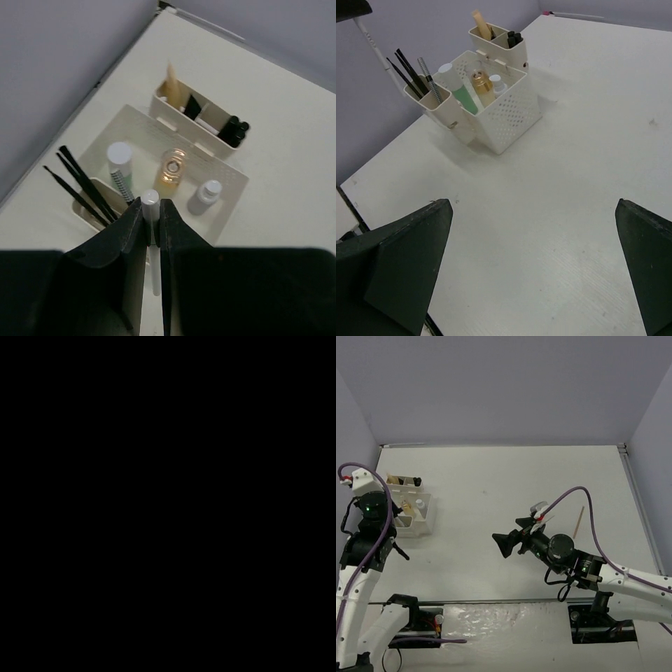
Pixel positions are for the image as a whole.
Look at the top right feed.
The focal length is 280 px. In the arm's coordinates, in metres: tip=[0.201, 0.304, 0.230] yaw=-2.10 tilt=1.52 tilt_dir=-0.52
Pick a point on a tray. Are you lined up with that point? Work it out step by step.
Tray: at (509, 115)
Going straight down, the gripper lands at: (588, 301)
Gap right in the picture ≈ -0.093 m
Gap up in the picture ≈ 0.291 m
Picture right, in the arm's axes = (cos(yaw), sin(yaw)) = (cos(-2.10), sin(-2.10)) = (-0.505, -0.863)
Picture up, in the arm's axes = (-sin(yaw), cos(yaw)) = (0.863, -0.505)
Move = gap right * picture right + gap up * picture up = -0.093 * (-0.505, -0.863) + 0.291 * (0.863, -0.505) = (0.298, -0.067) m
New position = tip + move = (0.201, 0.304) + (0.298, -0.067) = (0.499, 0.237) m
Distance to move = sqrt(0.298^2 + (-0.067)^2) = 0.305 m
Lined up (within 0.02 m)? 0.305 >= 0.02, so no
